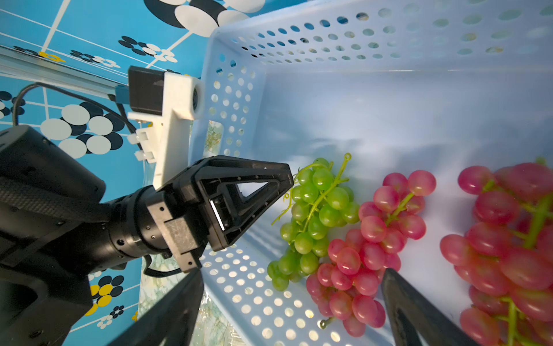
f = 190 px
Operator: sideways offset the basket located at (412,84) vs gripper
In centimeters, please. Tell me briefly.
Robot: Close to 10.4 cm right.
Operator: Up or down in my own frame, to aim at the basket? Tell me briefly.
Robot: Go up.
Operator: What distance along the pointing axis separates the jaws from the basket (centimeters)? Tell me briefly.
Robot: 11.5 cm or so.
